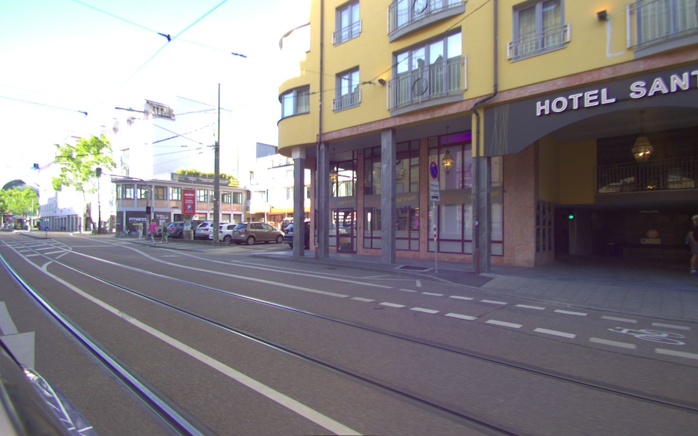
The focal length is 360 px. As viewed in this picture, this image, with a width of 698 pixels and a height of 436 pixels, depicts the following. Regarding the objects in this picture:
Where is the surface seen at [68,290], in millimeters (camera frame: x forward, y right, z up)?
(8291, -6278, -1638)

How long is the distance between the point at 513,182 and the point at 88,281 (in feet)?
44.9

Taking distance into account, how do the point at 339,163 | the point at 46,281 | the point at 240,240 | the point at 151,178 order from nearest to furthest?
the point at 46,281 < the point at 339,163 < the point at 240,240 < the point at 151,178

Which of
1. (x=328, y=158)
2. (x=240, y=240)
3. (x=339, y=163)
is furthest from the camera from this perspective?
(x=240, y=240)

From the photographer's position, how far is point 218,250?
22.7m

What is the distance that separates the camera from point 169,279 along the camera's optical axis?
10334 millimetres

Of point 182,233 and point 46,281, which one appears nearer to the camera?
point 46,281

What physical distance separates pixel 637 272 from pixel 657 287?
3.01m

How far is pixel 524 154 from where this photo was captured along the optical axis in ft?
42.0

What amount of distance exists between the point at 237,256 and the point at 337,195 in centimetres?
605

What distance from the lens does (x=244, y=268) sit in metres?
13.3

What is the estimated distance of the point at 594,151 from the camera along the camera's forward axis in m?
14.9

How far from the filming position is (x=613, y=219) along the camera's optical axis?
84.1 ft

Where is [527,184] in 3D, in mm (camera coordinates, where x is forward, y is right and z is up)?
(12756, 6455, 1098)

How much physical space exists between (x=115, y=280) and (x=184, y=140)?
46858mm

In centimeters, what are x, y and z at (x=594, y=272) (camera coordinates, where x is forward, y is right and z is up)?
(1098, 760, -164)

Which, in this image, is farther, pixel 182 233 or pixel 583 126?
pixel 182 233

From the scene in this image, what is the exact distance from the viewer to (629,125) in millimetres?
13153

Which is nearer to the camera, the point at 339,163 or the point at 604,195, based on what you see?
the point at 604,195

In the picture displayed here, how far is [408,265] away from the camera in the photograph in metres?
13.3

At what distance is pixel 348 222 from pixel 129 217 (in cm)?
3328

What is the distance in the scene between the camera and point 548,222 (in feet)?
45.5

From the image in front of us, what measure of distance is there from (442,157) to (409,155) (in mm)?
1551
